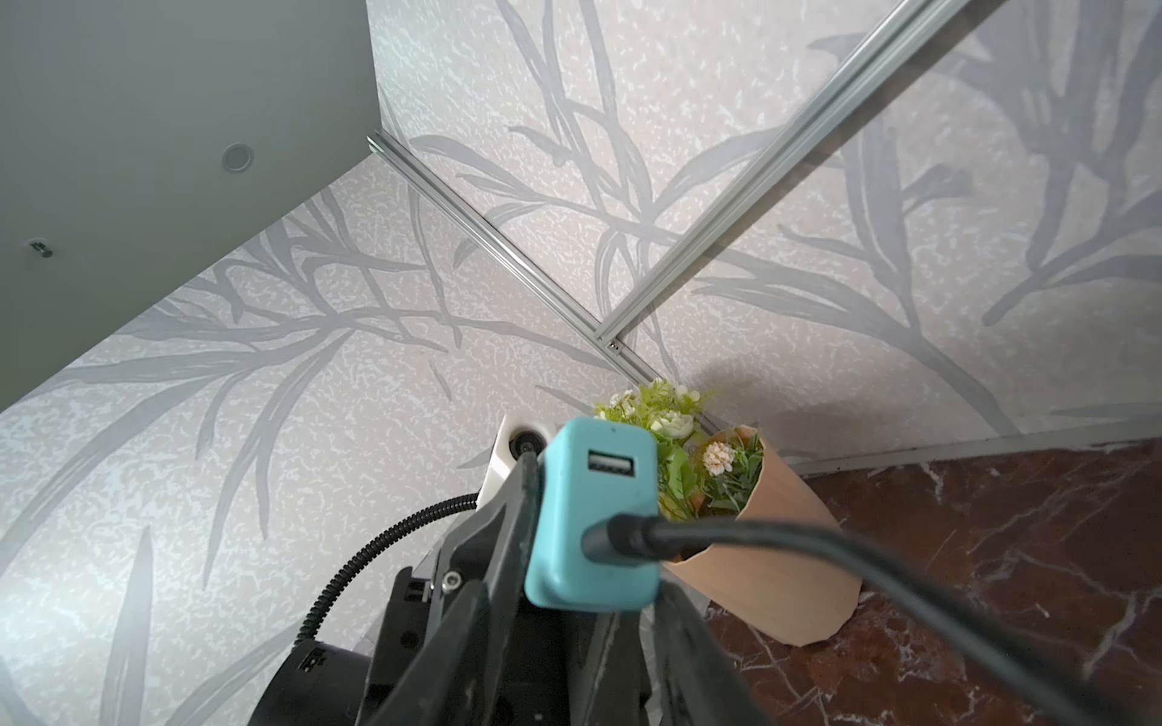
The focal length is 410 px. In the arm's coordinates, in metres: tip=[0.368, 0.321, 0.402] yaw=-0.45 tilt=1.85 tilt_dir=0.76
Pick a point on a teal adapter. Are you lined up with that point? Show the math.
Teal adapter: at (599, 462)
Where the gripper would land if lowered vertically: (569, 598)
Error right in the image ~ 0.026 m
Error up in the image ~ 0.005 m
Image right, in the arm's axes = (cos(yaw), sin(yaw)) = (cos(-0.45), sin(-0.45)) = (0.900, -0.435)
Image up, in the arm's axes = (-sin(yaw), cos(yaw)) = (0.435, 0.900)
Move = error right * image right + error up * image up = 0.026 * (0.900, -0.435) + 0.005 * (0.435, 0.900) = (0.026, -0.007) m
Target = tip + move = (0.368, 0.321) + (0.026, -0.007) = (0.394, 0.314) m
Distance to move = sqrt(0.026**2 + (-0.007)**2) = 0.027 m
Lined up (within 0.02 m)? 0.027 >= 0.02, so no
